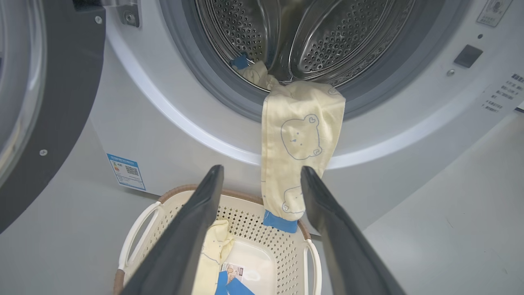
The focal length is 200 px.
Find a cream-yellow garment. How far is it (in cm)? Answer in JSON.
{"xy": [303, 111], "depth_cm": 29.3}
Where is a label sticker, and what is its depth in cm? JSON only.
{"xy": [126, 170], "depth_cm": 40.1}
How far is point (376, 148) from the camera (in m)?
0.316
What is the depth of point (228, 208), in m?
0.425
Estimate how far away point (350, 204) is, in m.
0.421
